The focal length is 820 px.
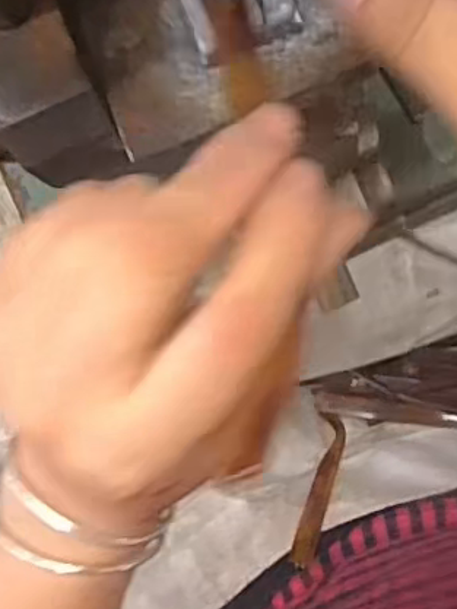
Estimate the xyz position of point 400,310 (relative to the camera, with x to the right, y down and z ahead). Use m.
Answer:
(0.095, 0.004, 0.451)

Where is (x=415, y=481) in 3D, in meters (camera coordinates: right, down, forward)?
(0.107, 0.101, 0.456)

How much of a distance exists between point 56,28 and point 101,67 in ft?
0.06

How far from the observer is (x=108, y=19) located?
26.7cm

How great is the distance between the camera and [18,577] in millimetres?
299

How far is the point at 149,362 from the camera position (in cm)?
19.0

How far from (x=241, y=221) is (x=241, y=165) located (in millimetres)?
15

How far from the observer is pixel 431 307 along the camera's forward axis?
453mm

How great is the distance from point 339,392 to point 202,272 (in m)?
0.36

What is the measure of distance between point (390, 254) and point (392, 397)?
124 mm

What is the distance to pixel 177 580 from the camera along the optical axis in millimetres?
469

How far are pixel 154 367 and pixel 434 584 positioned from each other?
20.4cm

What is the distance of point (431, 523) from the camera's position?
413 millimetres

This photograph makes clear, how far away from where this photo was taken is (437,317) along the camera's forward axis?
1.506 feet

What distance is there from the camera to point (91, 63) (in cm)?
26.4

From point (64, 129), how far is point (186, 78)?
0.130 feet

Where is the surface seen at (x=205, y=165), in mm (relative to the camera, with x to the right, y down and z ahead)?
(-5, -32, 201)

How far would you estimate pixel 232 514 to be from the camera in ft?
1.57
